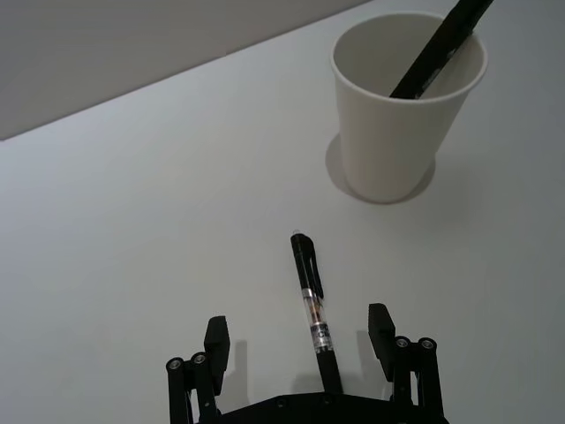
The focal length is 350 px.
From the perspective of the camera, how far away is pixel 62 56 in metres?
0.330

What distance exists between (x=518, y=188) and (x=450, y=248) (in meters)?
0.085

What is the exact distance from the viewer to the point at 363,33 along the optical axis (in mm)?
230

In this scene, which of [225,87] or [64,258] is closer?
[64,258]

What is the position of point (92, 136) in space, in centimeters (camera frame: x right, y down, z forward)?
(-19.7, -7.3, 35.5)

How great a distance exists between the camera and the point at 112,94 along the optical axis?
1.245 ft

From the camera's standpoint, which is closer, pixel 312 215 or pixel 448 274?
pixel 448 274

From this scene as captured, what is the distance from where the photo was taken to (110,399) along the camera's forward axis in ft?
0.716

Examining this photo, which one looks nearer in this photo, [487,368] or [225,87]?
[487,368]

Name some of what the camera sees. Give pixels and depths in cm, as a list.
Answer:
- slim black pen (310, 299): 23.6 cm
- white desk (132, 222): 29.0 cm

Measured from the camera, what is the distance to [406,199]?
10.85 inches

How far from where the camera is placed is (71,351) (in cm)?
23.6

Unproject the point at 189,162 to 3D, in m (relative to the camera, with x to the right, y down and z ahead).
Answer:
(-0.087, -0.041, 0.321)

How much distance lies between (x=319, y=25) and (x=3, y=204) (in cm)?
39.0

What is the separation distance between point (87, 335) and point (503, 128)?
1.242ft

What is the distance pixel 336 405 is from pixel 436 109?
0.510 feet

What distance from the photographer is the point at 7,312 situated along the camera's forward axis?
25.6 cm

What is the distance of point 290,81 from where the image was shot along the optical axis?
37.2 centimetres
